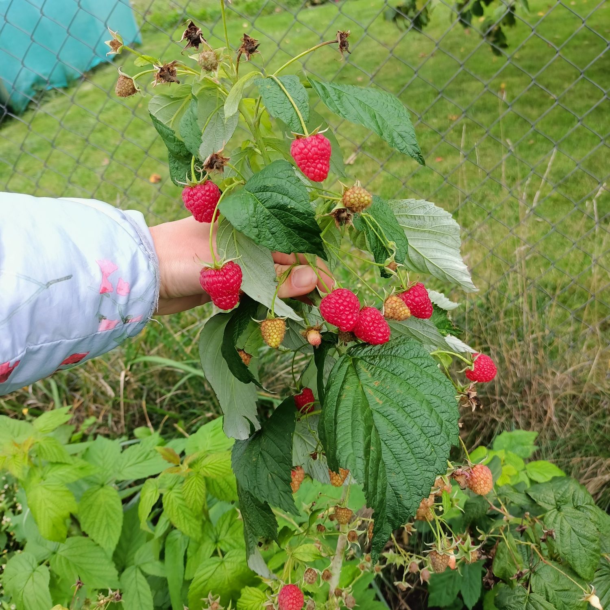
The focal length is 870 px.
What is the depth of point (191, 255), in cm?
57.2
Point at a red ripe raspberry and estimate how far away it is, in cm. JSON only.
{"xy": [223, 284], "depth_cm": 44.4}
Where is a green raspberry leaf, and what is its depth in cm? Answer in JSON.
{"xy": [390, 417], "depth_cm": 43.3}
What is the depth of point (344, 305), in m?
0.446
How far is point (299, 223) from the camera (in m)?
0.420
